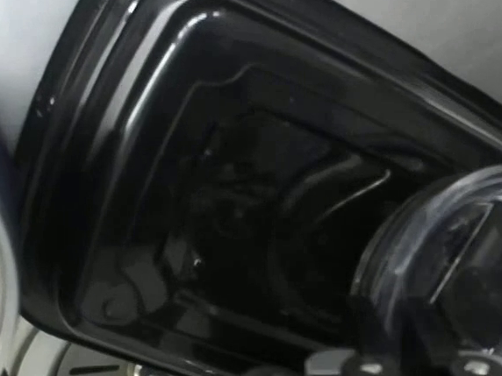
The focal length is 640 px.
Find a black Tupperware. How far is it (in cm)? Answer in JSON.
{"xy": [242, 123], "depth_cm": 18.7}
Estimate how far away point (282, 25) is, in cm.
18.5
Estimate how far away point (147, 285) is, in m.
0.194
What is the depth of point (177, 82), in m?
0.179
